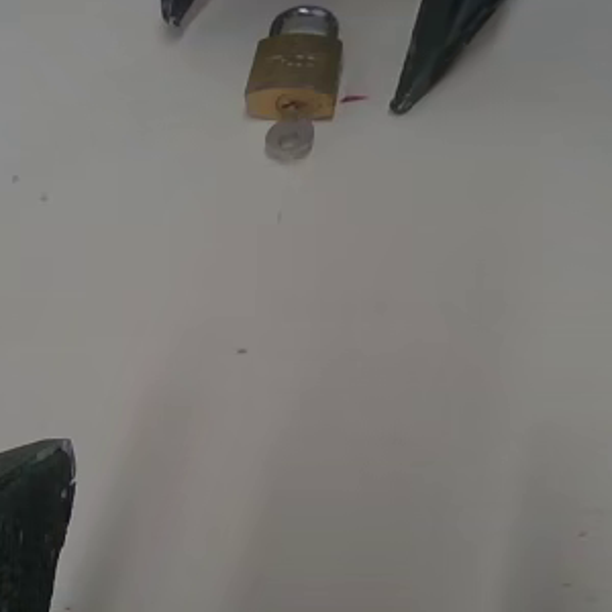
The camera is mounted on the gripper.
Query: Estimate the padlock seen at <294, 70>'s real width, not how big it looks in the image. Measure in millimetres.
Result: I'd put it at 23 millimetres.
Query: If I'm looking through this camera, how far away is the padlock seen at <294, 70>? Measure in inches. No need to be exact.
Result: About 8 inches.
